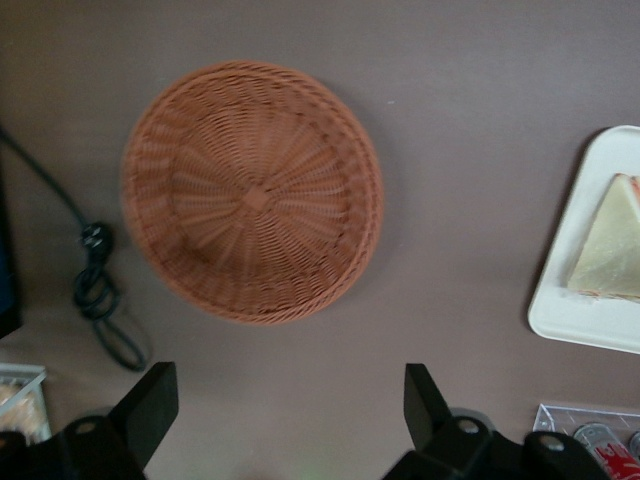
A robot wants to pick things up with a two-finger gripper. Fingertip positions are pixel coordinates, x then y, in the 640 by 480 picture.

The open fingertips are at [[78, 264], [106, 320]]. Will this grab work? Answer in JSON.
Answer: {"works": true}

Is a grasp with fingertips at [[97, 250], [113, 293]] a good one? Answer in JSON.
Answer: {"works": false, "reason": "too_narrow"}

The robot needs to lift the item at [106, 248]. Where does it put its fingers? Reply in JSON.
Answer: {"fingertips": [[86, 257], [124, 286]]}

